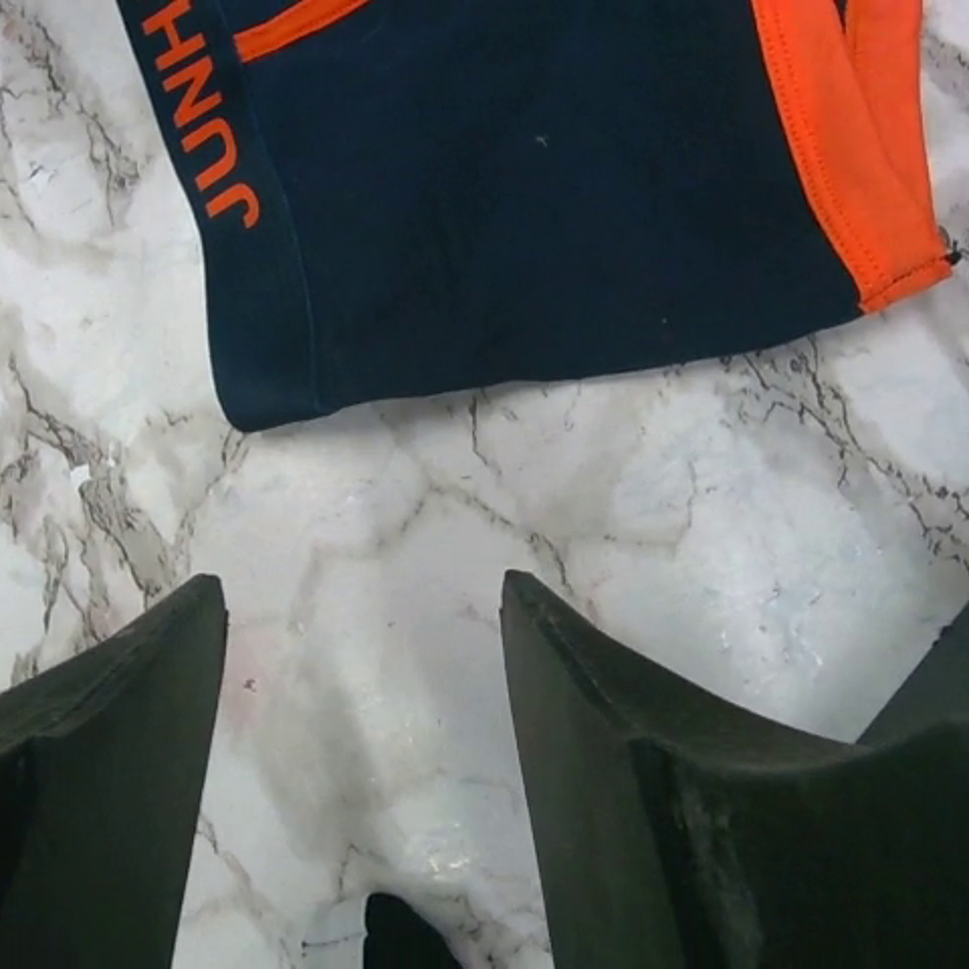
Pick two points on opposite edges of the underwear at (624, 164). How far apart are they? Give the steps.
Actual size ≈ 18.6 cm
Edge pixels: (196, 214), (920, 131)
Size in the image = √((920 - 196)² + (214 - 131)²) = 729 px
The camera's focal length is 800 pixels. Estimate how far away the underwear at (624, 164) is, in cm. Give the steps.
Depth = focal length × actual size / size in the image = 800 × 18.6 / 729 = 20.4 cm
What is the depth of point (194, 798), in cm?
12.4
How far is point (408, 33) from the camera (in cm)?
21.3
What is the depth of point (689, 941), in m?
0.063
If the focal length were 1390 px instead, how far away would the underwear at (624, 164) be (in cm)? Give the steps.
Depth = focal length × actual size / size in the image = 1390 × 18.6 / 729 = 35.5 cm
